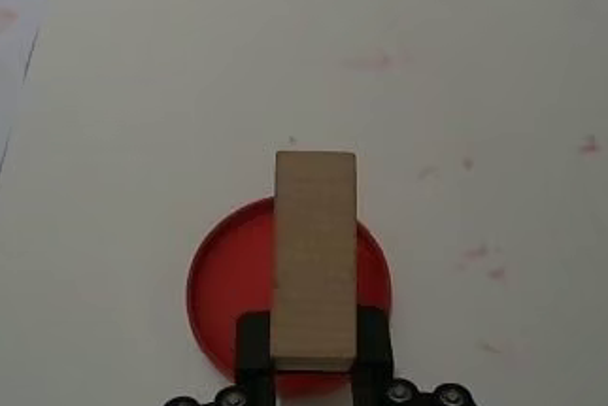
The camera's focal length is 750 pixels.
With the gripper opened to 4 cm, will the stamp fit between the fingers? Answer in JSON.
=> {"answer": true}
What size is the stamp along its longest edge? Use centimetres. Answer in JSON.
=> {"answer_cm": 4.8}
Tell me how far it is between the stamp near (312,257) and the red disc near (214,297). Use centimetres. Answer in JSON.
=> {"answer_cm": 7.8}
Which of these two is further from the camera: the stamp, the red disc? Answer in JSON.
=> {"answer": "red disc"}
